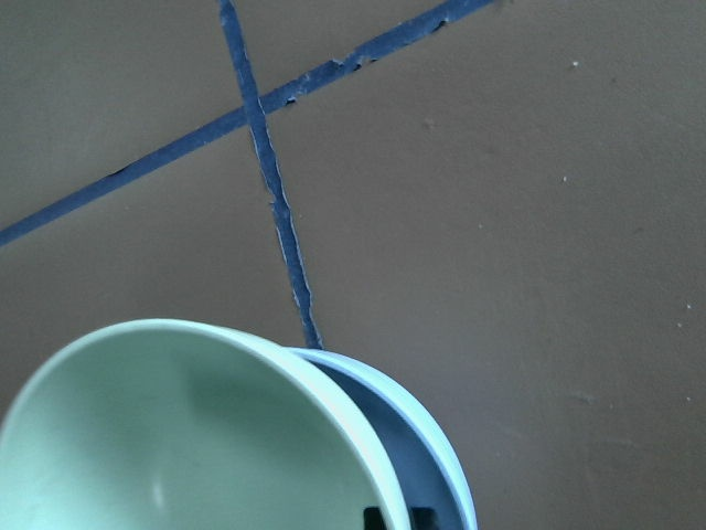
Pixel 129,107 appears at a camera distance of 0.289 metres.
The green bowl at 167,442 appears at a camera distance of 0.193 metres.
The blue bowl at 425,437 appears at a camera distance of 0.211 metres.
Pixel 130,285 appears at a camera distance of 0.289 metres.
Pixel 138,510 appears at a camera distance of 0.192 metres.
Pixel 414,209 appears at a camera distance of 0.223 metres.
